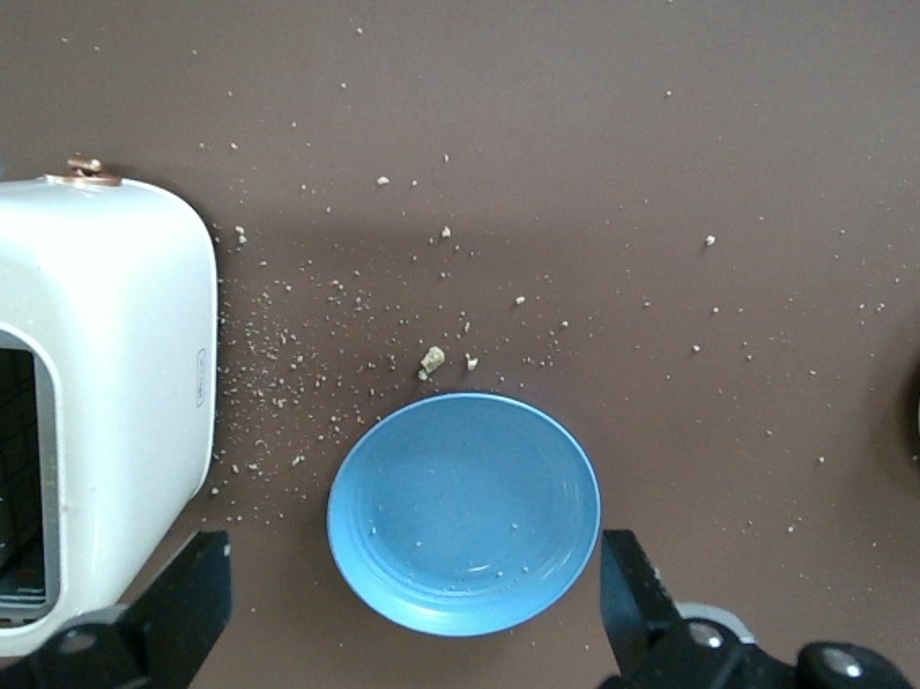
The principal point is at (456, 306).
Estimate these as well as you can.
**Question:** Estimate where the toaster is relative to the camera in 3D, returning x, y, z in inches with axes x right, y up, z backward.
**Answer:** [-6.3, 0.5, -10.3]

